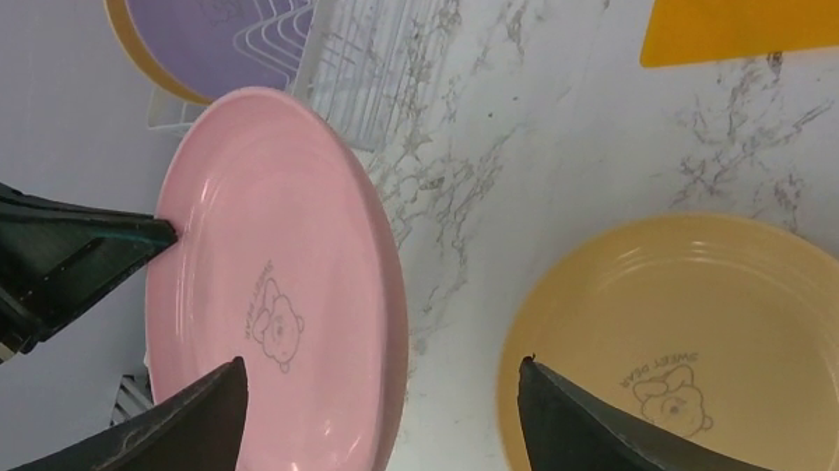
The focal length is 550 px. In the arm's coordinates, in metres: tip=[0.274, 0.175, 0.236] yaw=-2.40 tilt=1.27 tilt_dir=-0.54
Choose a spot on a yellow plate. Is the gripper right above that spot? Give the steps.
Yellow plate: pixel (697, 320)
Going straight down, the gripper lands at: (659, 415)
Gap right in the image ≈ 0.028 m
Gap up in the image ≈ 0.047 m
Image right, in the arm's axes = (cos(yaw), sin(yaw)) = (cos(-2.40), sin(-2.40)) = (-0.737, -0.675)
Image up, in the arm's axes = (-sin(yaw), cos(yaw)) = (0.675, -0.737)
Move = gap right × image right + gap up × image up = 0.028 × (-0.737, -0.675) + 0.047 × (0.675, -0.737) = (0.011, -0.054) m
New position = tip + move = (0.274, 0.175) + (0.011, -0.054) = (0.285, 0.121) m
Length of the move = √(0.011² + (-0.054)²) = 0.055 m
Lined up (within 0.02 m)? 0.055 ≥ 0.02, so no
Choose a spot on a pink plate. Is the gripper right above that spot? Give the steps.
Pink plate: pixel (281, 278)
Going straight down, the gripper lands at: (659, 415)
Gap right in the image ≈ -0.089 m
Gap up in the image ≈ 0.056 m
Image right, in the arm's axes = (cos(yaw), sin(yaw)) = (cos(-2.40), sin(-2.40)) = (-0.737, -0.675)
Image up, in the arm's axes = (-sin(yaw), cos(yaw)) = (0.675, -0.737)
Move = gap right × image right + gap up × image up = -0.089 × (-0.737, -0.675) + 0.056 × (0.675, -0.737) = (0.103, 0.019) m
New position = tip + move = (0.274, 0.175) + (0.103, 0.019) = (0.377, 0.194) m
Length of the move = √(0.103² + 0.019²) = 0.105 m
Lined up (within 0.02 m)? 0.105 ≥ 0.02, so no
